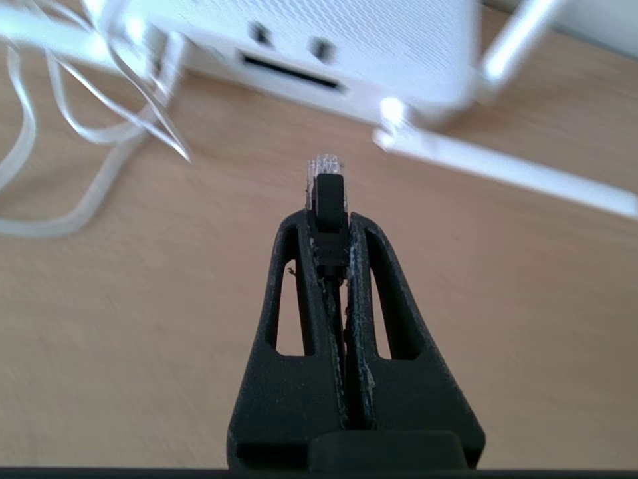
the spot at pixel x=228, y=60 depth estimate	0.225 m
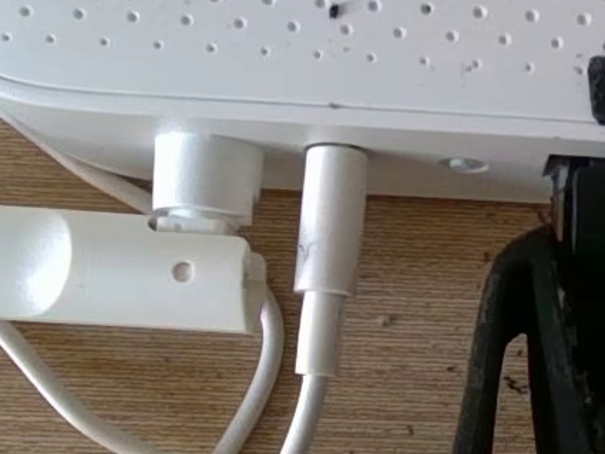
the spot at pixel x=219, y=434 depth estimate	0.152 m
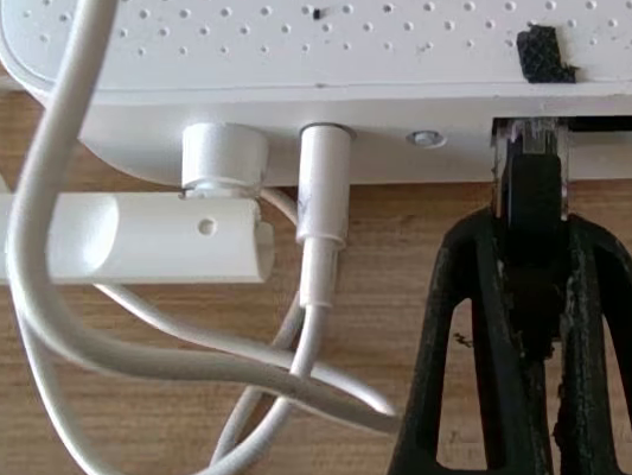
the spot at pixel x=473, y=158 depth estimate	0.132 m
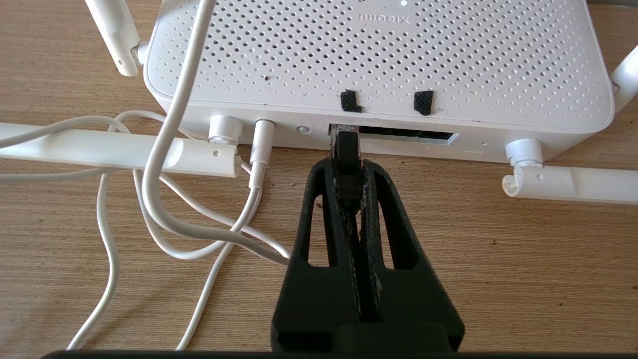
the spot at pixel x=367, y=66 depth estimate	0.139 m
